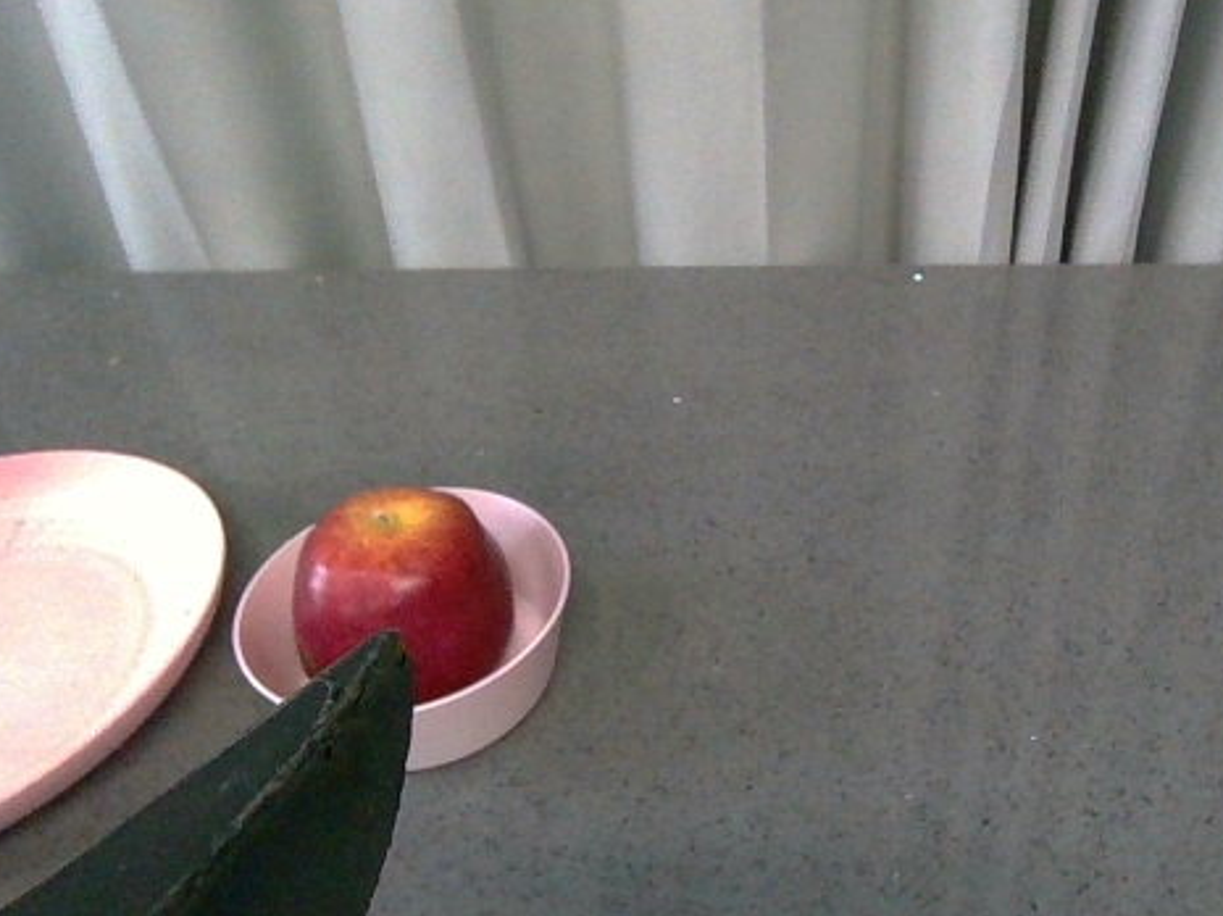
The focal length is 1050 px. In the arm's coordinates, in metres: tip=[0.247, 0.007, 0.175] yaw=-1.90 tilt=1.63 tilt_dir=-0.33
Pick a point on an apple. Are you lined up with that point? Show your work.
Apple: pixel (398, 559)
Where the gripper would land if it went straight down: below the image
Error right in the image ≈ -0.137 m
Error up in the image ≈ 0.219 m
Image right, in the arm's axes = (cos(yaw), sin(yaw)) = (cos(-1.90), sin(-1.90)) = (-0.323, -0.946)
Image up, in the arm's axes = (-sin(yaw), cos(yaw)) = (0.946, -0.323)
Move = error right × image right + error up × image up = -0.137 × (-0.323, -0.946) + 0.219 × (0.946, -0.323) = (0.251, 0.059) m
Target = tip + move = (0.247, 0.007) + (0.251, 0.059) = (0.498, 0.066) m
Length of the move = √(0.251² + 0.059²) = 0.258 m
Lined up (within 0.02 m)? 0.258 ≥ 0.02, so no
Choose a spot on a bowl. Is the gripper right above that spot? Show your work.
Bowl: pixel (479, 714)
Where the gripper would land if it went straight down: below the image
Error right in the image ≈ -0.113 m
Error up in the image ≈ 0.203 m
Image right, in the arm's axes = (cos(yaw), sin(yaw)) = (cos(-1.90), sin(-1.90)) = (-0.323, -0.946)
Image up, in the arm's axes = (-sin(yaw), cos(yaw)) = (0.946, -0.323)
Move = error right × image right + error up × image up = -0.113 × (-0.323, -0.946) + 0.203 × (0.946, -0.323) = (0.229, 0.041) m
Target = tip + move = (0.247, 0.007) + (0.229, 0.041) = (0.476, 0.048) m
Length of the move = √(0.229² + 0.041²) = 0.233 m
Lined up (within 0.02 m)? 0.233 ≥ 0.02, so no
